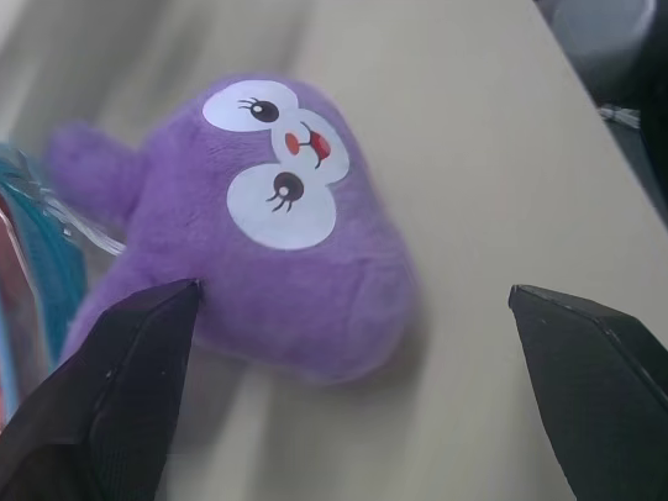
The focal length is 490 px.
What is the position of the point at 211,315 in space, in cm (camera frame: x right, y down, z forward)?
(-2.8, 1.5, 11.1)

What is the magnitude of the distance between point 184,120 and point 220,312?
5.2 centimetres

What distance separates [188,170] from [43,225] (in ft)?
0.157

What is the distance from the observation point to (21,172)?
0.146 metres

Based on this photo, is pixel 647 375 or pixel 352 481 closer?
pixel 647 375

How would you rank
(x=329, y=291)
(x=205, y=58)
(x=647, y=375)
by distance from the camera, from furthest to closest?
(x=205, y=58) > (x=329, y=291) > (x=647, y=375)

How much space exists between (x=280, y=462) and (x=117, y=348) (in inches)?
2.65

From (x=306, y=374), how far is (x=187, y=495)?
0.042 m

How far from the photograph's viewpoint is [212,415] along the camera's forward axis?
12.0cm

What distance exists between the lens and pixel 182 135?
0.408 ft

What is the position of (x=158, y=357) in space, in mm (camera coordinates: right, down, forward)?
(-28, 17, 76)

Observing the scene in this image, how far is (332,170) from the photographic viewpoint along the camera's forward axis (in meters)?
0.123

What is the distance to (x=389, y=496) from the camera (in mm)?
120

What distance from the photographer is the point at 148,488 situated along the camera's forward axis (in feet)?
0.230

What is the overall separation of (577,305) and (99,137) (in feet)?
0.423

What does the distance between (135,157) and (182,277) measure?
0.044 m

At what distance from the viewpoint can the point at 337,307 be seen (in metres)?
0.108

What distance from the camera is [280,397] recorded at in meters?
0.124

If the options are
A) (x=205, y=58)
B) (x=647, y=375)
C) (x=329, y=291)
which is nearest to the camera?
(x=647, y=375)

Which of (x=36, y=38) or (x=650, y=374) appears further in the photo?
(x=36, y=38)

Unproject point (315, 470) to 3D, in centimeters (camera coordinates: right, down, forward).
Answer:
(-0.5, 5.6, 12.1)

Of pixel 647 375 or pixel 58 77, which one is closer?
pixel 647 375

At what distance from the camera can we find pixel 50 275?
131 mm
